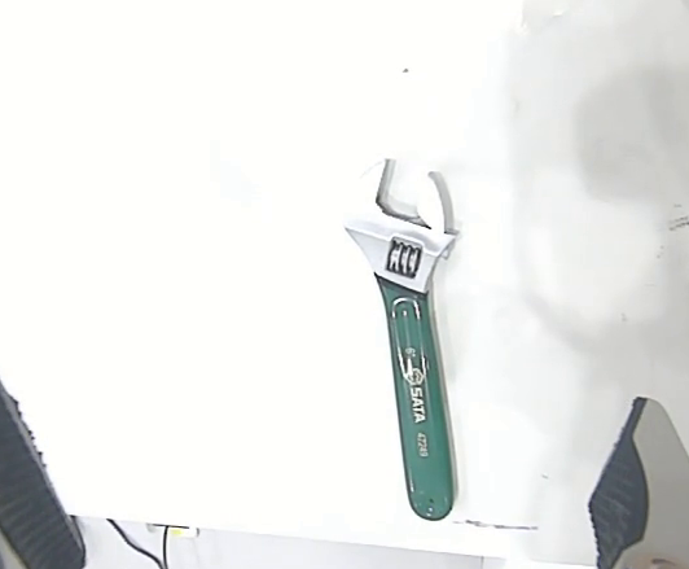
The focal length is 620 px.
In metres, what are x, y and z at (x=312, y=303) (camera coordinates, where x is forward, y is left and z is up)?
(0.268, 0.014, -0.009)

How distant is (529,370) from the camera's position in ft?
0.81

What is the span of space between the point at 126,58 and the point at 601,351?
0.739 ft

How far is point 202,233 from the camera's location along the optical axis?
0.28 metres

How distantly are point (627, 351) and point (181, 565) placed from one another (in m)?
1.15

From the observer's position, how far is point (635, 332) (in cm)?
23.3

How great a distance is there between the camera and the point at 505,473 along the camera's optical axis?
0.26 metres

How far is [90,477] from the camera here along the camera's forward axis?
0.33 metres

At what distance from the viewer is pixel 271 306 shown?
27.4cm

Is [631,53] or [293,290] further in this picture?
[293,290]

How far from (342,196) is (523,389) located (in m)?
0.11

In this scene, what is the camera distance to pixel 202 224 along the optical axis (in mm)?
274

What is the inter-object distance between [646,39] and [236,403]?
0.22 metres

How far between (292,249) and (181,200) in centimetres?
5.4

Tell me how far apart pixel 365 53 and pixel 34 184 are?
0.555 ft

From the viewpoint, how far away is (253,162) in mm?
261

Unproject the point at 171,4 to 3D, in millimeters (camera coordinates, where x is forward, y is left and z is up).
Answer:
(253, 68, 109)

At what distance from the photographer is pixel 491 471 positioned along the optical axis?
10.34 inches

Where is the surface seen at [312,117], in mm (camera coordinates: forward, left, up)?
(248, 12, 64)

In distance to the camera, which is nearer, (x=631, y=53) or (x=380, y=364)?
(x=631, y=53)
